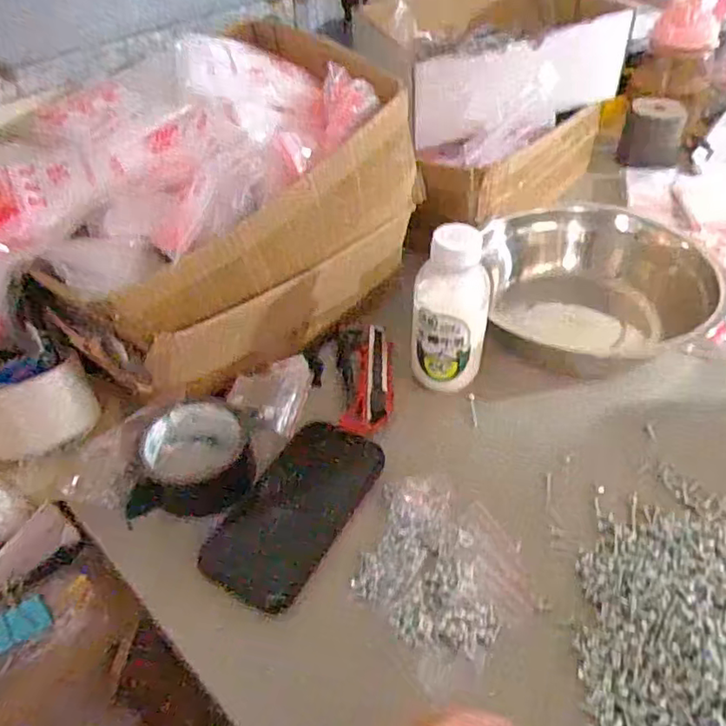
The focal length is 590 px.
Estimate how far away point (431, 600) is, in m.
0.42
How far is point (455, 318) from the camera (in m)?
0.49
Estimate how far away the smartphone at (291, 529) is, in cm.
47.4
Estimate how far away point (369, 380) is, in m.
0.56
